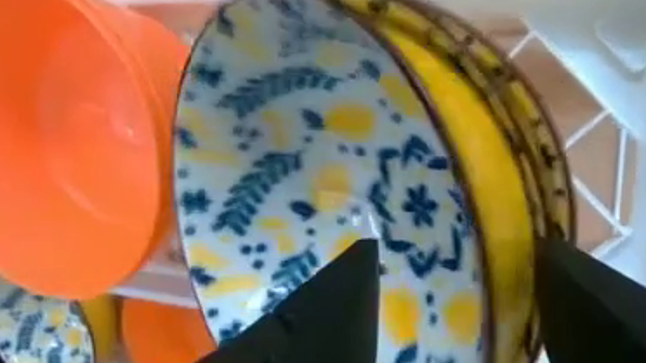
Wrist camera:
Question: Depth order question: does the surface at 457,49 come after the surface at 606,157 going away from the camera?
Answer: Nope

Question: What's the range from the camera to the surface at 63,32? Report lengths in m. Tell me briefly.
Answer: Measured from the camera, the surface at 63,32 is 0.231 meters away.

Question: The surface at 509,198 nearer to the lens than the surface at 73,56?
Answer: Yep

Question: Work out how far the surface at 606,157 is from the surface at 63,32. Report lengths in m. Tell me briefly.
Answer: The surface at 606,157 and the surface at 63,32 are 0.276 meters apart.

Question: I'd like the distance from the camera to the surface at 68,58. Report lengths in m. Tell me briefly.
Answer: The estimated depth of the surface at 68,58 from the camera is 0.245 meters.

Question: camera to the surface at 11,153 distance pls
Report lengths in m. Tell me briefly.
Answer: The distance from the camera to the surface at 11,153 is 0.260 meters.

